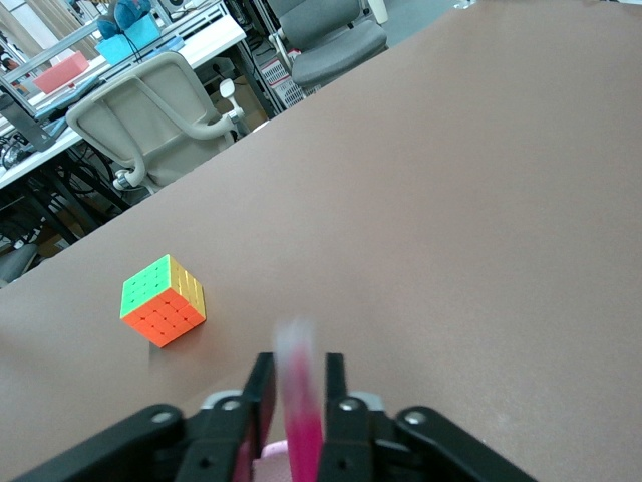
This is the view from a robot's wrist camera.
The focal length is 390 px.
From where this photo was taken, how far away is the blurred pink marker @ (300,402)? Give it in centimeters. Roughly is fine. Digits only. 15
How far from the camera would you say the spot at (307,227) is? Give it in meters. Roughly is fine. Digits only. 0.45
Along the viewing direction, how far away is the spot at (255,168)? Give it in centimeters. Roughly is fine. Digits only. 61
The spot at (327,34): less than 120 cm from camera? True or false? False.
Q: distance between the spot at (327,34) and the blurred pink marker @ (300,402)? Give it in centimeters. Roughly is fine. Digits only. 219
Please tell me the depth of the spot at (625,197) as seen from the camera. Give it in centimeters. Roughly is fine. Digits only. 30
